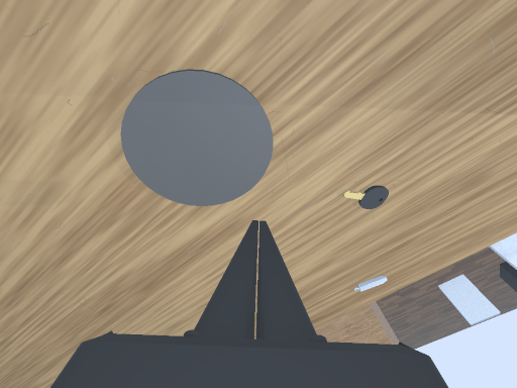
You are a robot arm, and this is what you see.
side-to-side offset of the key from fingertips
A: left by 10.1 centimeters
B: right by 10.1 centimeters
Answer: B: right by 10.1 centimeters
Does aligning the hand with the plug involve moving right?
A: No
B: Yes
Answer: B: Yes
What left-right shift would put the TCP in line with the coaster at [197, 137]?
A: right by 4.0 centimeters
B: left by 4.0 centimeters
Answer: B: left by 4.0 centimeters
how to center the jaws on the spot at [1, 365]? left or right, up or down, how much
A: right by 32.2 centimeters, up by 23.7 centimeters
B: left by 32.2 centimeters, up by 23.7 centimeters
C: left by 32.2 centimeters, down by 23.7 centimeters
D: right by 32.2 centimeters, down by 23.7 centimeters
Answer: C: left by 32.2 centimeters, down by 23.7 centimeters
